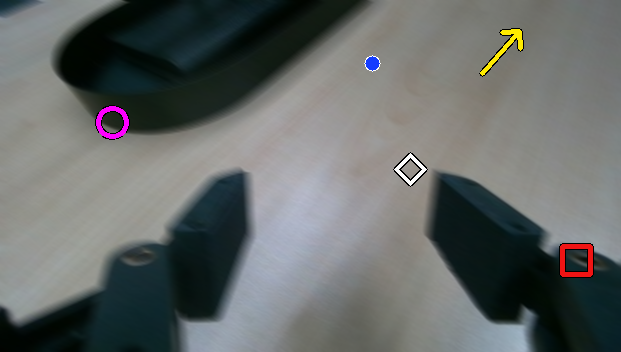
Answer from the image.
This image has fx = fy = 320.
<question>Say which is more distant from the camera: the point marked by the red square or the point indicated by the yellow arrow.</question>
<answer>the point indicated by the yellow arrow</answer>
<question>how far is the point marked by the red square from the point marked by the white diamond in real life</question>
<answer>105 millimeters</answer>
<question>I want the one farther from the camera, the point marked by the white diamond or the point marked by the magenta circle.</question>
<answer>the point marked by the magenta circle</answer>
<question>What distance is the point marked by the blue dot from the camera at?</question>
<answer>229 millimeters</answer>
